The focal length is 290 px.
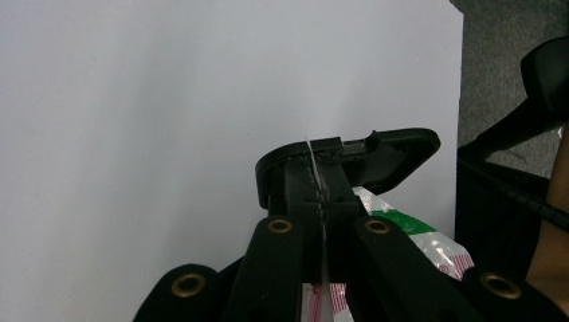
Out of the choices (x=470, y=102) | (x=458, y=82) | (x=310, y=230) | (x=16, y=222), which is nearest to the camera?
(x=310, y=230)

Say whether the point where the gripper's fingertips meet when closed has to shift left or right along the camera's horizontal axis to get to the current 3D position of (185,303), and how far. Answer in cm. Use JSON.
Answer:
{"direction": "left", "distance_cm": 2.8}

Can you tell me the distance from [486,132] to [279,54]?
418 millimetres

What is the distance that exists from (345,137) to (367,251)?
0.215 meters

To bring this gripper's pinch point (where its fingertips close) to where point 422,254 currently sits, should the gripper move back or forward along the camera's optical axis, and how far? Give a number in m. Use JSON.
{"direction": "back", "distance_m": 0.052}

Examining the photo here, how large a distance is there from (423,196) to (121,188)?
26.7 cm

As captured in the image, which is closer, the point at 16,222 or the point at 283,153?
the point at 283,153

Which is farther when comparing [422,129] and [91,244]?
[91,244]

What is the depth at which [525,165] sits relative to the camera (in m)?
0.983

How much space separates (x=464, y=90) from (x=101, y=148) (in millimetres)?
1122

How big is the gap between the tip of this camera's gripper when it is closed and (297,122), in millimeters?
161

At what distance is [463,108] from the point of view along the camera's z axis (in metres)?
1.004

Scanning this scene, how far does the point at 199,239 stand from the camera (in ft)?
0.806

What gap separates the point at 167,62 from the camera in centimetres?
26.8

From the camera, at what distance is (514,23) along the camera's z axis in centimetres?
106.9

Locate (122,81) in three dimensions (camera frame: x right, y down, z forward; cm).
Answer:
(-14.7, -7.2, 26.2)

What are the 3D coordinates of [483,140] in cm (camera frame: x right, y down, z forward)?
(34.8, -3.7, 50.6)

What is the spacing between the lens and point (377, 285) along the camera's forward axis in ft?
0.189

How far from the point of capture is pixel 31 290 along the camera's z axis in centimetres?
23.0

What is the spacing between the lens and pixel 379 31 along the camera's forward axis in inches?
11.36

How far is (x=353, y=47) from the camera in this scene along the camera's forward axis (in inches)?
11.18

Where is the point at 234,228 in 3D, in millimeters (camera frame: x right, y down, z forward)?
(-43, 58, 249)

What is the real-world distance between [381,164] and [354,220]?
35mm

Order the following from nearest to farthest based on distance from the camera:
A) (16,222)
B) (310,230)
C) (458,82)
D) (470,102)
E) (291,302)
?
(291,302) → (310,230) → (16,222) → (458,82) → (470,102)

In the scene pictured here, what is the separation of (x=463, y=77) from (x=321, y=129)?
995mm

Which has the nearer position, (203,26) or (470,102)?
(203,26)

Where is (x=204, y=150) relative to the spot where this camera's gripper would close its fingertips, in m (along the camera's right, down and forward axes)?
(-0.080, -0.016, 0.144)
